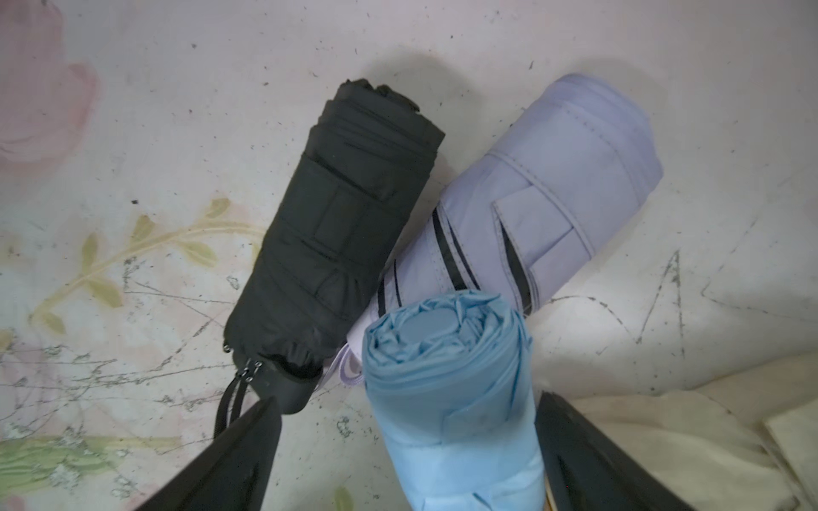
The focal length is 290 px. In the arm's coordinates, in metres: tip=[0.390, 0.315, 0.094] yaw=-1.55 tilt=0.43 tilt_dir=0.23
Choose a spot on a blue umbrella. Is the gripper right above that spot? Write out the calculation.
Blue umbrella: pixel (450, 397)
Going straight down, the gripper lands at: (406, 413)
Gap right in the image ≈ 0.014 m
Gap up in the image ≈ 0.009 m
Image right, in the arm's axes = (cos(yaw), sin(yaw)) = (cos(-1.55), sin(-1.55)) = (0.021, -1.000)
Image up, in the arm's axes = (-sin(yaw), cos(yaw)) = (1.000, 0.021)
Move = gap right × image right + gap up × image up = 0.014 × (0.021, -1.000) + 0.009 × (1.000, 0.021) = (0.009, -0.014) m
New position = tip + move = (0.390, 0.315) + (0.009, -0.014) = (0.399, 0.301) m
Length of the move = √(0.009² + (-0.014)²) = 0.017 m
Lined up (within 0.02 m)? 0.017 < 0.02, so yes
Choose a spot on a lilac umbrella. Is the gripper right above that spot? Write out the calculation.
Lilac umbrella: pixel (554, 176)
Going straight down, the gripper lands at: (406, 413)
Gap right in the image ≈ 0.057 m
Gap up in the image ≈ 0.078 m
Image right, in the arm's axes = (cos(yaw), sin(yaw)) = (cos(-1.55), sin(-1.55)) = (0.021, -1.000)
Image up, in the arm's axes = (-sin(yaw), cos(yaw)) = (1.000, 0.021)
Move = gap right × image right + gap up × image up = 0.057 × (0.021, -1.000) + 0.078 × (1.000, 0.021) = (0.079, -0.055) m
New position = tip + move = (0.390, 0.315) + (0.079, -0.055) = (0.469, 0.260) m
Length of the move = √(0.079² + (-0.055)²) = 0.096 m
Lined up (within 0.02 m)? 0.096 ≥ 0.02, so no
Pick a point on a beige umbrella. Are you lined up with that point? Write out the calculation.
Beige umbrella: pixel (655, 424)
Going straight down, the gripper lands at: (406, 413)
Gap right in the image ≈ 0.104 m
Gap up in the image ≈ -0.020 m
Image right, in the arm's axes = (cos(yaw), sin(yaw)) = (cos(-1.55), sin(-1.55)) = (0.021, -1.000)
Image up, in the arm's axes = (-sin(yaw), cos(yaw)) = (1.000, 0.021)
Move = gap right × image right + gap up × image up = 0.104 × (0.021, -1.000) + (-0.020) × (1.000, 0.021) = (-0.018, -0.104) m
New position = tip + move = (0.390, 0.315) + (-0.018, -0.104) = (0.372, 0.211) m
Length of the move = √((-0.018)² + (-0.104)²) = 0.106 m
Lined up (within 0.02 m)? 0.106 ≥ 0.02, so no
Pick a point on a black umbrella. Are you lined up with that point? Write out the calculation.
Black umbrella: pixel (337, 229)
Going straight down, the gripper lands at: (406, 413)
Gap right in the image ≈ -0.034 m
Gap up in the image ≈ 0.058 m
Image right, in the arm's axes = (cos(yaw), sin(yaw)) = (cos(-1.55), sin(-1.55)) = (0.021, -1.000)
Image up, in the arm's axes = (-sin(yaw), cos(yaw)) = (1.000, 0.021)
Move = gap right × image right + gap up × image up = -0.034 × (0.021, -1.000) + 0.058 × (1.000, 0.021) = (0.057, 0.035) m
New position = tip + move = (0.390, 0.315) + (0.057, 0.035) = (0.447, 0.350) m
Length of the move = √(0.057² + 0.035²) = 0.067 m
Lined up (within 0.02 m)? 0.067 ≥ 0.02, so no
